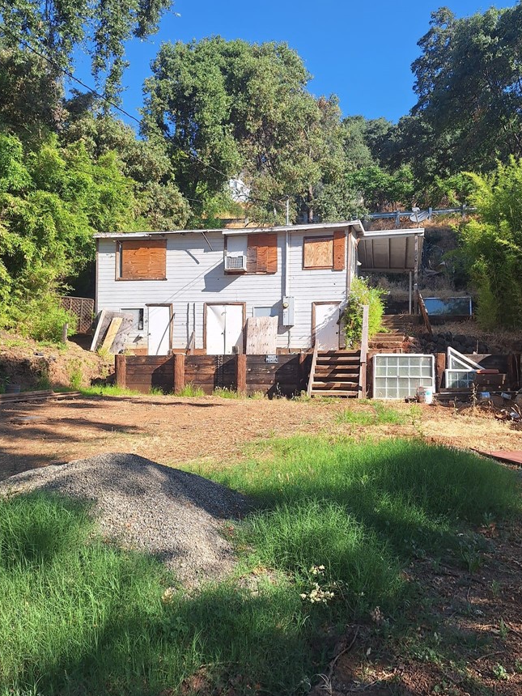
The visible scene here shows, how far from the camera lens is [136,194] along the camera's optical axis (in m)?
25.4

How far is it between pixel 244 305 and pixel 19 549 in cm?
1729

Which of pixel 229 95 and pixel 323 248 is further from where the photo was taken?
pixel 229 95

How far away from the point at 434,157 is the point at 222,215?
58.0 ft

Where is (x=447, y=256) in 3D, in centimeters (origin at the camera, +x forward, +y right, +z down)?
(2360, 827, -405)

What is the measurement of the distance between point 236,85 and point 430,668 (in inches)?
1284

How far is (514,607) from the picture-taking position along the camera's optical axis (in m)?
2.93

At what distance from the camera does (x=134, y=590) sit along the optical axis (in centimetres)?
264

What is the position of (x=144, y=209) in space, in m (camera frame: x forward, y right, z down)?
(25.32, -5.43, -6.46)

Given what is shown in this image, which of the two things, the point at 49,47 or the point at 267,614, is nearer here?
the point at 267,614

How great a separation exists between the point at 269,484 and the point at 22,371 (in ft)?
40.2

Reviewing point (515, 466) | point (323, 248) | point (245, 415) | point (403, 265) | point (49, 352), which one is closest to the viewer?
point (515, 466)

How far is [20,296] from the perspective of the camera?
1791cm

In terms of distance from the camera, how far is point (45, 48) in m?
18.3

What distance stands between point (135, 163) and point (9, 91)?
599cm

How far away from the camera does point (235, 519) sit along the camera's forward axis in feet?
12.6

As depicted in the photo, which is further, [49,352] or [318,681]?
[49,352]

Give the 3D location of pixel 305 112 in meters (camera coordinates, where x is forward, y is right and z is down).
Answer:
(31.86, 2.63, -13.83)

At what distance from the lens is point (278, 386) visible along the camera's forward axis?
51.2 feet

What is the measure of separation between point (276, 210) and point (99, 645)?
106 feet

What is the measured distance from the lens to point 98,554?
2.95m

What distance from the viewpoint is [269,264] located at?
19881 millimetres

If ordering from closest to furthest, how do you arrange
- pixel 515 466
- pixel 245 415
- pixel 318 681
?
pixel 318 681 → pixel 515 466 → pixel 245 415
